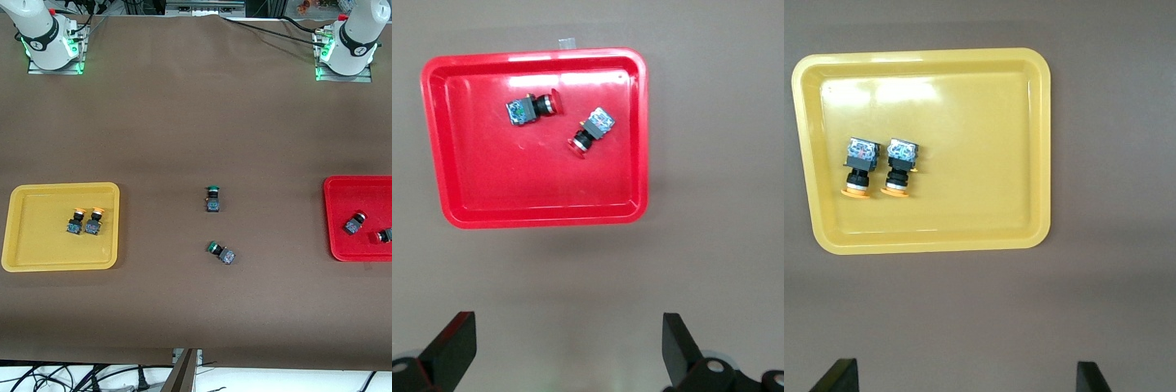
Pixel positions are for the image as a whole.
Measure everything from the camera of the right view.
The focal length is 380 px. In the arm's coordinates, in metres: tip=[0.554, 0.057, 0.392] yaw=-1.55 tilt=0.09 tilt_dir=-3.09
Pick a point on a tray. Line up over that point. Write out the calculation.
Tray: at (973, 144)
Where the gripper would land: (985, 219)
Gap right in the picture ~ -0.014 m
Gap up in the picture ~ 0.108 m
Picture right, in the arm's axes = (cos(yaw), sin(yaw)) = (cos(-1.55), sin(-1.55)) = (0.021, -1.000)
Picture up, in the arm's axes = (-sin(yaw), cos(yaw)) = (1.000, 0.021)
Move = gap right * picture right + gap up * picture up = -0.014 * (0.021, -1.000) + 0.108 * (1.000, 0.021) = (0.108, 0.016) m
Target = tip + move = (0.554, 0.057) + (0.108, 0.016) = (0.662, 0.073) m
Distance to move = sqrt(0.108**2 + 0.016**2) = 0.109 m
Lined up already (within 0.02 m)? 0.109 >= 0.02, so no
